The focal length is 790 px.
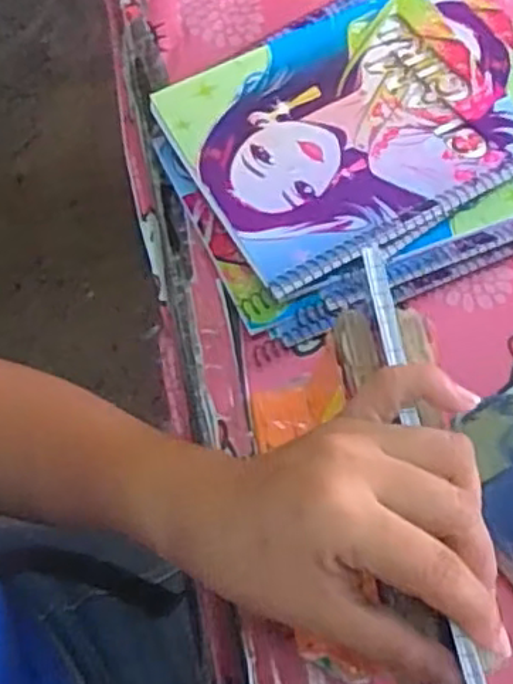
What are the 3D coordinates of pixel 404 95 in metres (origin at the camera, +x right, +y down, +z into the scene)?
(0.091, -0.151, 0.499)

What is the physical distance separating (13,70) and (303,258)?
1.460 metres

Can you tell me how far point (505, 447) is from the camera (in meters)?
0.446

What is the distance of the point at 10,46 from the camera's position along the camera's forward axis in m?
1.701

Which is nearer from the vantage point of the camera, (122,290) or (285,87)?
(285,87)

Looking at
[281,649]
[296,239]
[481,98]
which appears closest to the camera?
[281,649]

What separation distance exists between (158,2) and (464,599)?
1.562 ft

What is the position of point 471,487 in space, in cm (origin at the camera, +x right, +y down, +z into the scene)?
(7.5, 5.1, 27.7)

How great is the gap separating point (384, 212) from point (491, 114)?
0.104m

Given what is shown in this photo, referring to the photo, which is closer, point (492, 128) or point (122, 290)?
point (492, 128)

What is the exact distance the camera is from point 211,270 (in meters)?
0.488

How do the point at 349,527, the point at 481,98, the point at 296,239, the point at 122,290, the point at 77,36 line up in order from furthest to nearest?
the point at 77,36 → the point at 122,290 → the point at 481,98 → the point at 296,239 → the point at 349,527

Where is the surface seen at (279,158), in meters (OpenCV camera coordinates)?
(0.014, -0.109, 0.476)

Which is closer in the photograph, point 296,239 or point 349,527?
point 349,527

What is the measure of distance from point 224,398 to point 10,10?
1.527 m

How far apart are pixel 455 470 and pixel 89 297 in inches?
50.21

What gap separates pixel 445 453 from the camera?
282 mm

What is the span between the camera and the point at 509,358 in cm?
48.6

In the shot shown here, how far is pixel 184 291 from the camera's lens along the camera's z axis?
0.486 metres

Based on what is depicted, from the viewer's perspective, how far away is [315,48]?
19.74 inches

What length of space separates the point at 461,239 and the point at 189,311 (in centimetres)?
16.9

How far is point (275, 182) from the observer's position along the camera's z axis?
1.537 feet

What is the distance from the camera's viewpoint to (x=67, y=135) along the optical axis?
1.734 meters
